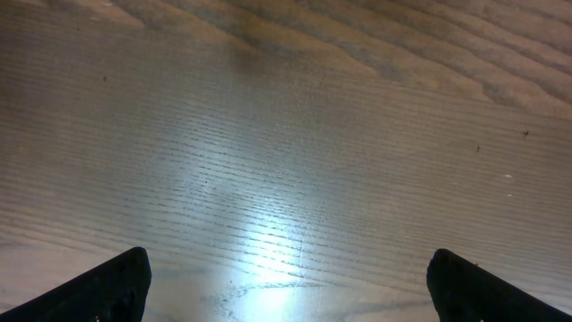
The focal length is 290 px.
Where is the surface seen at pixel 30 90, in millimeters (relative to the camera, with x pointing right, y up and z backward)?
(-178, 49, -202)

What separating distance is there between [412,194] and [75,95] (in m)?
0.27

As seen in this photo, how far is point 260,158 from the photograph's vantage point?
0.23 m

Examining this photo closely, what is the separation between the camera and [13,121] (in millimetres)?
207

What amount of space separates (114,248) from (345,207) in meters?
0.20

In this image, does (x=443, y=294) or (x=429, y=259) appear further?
(x=429, y=259)

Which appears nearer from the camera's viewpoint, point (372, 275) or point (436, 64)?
point (436, 64)

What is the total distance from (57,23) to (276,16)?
144mm

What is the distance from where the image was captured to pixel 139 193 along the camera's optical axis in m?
0.23

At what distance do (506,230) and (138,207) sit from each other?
0.32 meters

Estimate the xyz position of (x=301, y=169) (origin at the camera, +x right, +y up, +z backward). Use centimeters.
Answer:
(1.2, -0.6, -23.1)

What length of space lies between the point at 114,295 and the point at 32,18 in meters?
0.20

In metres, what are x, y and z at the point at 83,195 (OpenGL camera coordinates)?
(-0.158, -0.027, -0.227)

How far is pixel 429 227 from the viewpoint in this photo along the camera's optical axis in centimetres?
25.4

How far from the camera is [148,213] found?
23.5 centimetres

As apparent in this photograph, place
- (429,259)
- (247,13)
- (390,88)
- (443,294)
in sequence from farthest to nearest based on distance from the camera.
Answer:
(429,259) > (390,88) > (247,13) > (443,294)

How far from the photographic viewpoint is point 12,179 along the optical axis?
0.722 ft

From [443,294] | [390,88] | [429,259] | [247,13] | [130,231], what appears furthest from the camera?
[429,259]

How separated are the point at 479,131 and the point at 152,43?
25.2 cm

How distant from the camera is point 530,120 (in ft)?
0.75

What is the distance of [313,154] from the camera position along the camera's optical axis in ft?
0.75

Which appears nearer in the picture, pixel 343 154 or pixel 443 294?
pixel 443 294

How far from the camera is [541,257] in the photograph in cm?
27.1
